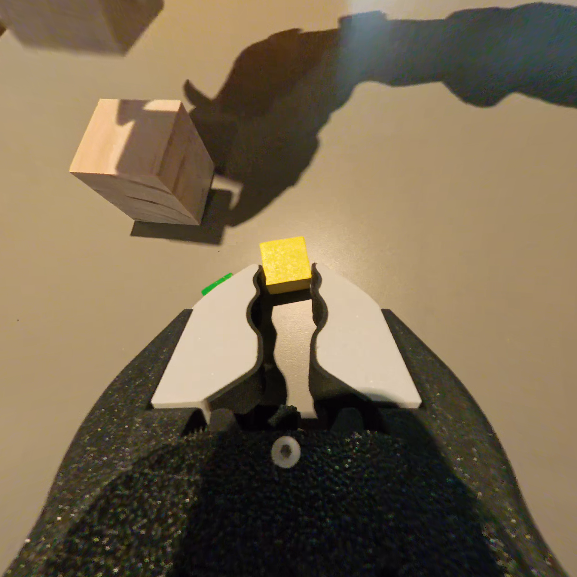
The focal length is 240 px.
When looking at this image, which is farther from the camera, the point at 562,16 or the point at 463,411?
the point at 562,16

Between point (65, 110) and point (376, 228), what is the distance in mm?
284

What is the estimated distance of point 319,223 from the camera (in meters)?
0.164

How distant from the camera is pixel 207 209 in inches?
6.86

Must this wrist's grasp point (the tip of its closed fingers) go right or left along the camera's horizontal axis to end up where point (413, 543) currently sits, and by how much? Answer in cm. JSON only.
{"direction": "right", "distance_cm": 2.0}

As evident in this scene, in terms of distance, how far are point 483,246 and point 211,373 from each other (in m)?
0.172

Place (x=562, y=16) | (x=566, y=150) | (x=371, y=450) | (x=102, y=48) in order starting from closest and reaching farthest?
(x=371, y=450), (x=102, y=48), (x=566, y=150), (x=562, y=16)

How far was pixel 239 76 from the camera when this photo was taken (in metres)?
0.206

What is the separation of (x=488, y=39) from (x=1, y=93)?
1.406ft

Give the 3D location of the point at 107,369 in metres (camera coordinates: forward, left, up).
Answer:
(0.148, 0.111, -0.049)

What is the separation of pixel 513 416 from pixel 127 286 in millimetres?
237

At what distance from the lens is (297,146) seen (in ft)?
0.598

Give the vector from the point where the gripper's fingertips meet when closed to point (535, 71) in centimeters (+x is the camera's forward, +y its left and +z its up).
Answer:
(3.8, -18.5, 15.3)

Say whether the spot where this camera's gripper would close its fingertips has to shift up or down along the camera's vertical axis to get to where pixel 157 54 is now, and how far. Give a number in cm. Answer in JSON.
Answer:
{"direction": "up", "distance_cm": 20.5}

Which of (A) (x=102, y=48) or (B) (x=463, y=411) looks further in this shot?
(A) (x=102, y=48)

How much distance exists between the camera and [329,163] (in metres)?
0.176

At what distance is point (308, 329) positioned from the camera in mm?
146

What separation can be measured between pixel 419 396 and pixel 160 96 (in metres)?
0.281

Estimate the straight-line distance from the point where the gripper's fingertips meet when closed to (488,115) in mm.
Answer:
188

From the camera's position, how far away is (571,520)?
112 millimetres

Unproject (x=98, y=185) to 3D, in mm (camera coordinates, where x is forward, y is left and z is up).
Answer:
(138, 108, 59)

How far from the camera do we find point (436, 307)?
0.143m

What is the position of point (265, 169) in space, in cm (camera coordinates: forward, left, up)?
(17.9, 1.7, 8.8)

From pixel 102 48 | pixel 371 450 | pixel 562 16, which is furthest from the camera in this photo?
pixel 562 16

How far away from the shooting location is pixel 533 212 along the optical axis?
15.3 centimetres

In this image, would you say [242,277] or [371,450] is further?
[242,277]

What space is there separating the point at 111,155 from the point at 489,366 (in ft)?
0.764
